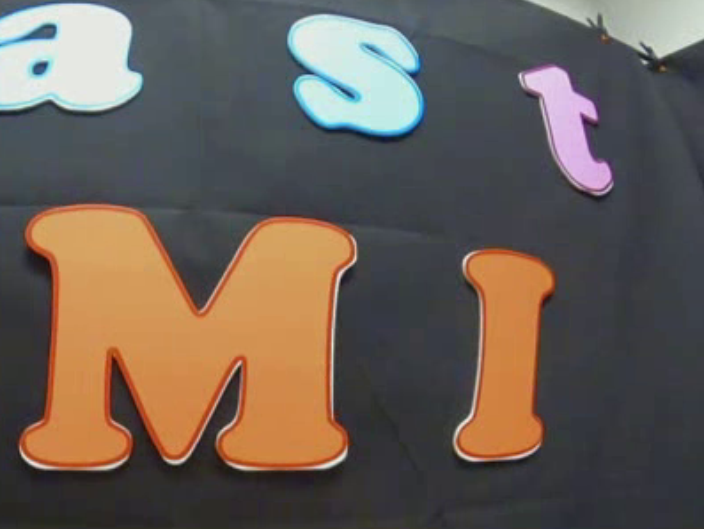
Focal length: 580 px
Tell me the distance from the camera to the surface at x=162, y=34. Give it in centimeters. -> 68.0
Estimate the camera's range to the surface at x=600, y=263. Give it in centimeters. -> 89.8
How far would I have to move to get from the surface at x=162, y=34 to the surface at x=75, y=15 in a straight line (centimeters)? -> 12.2
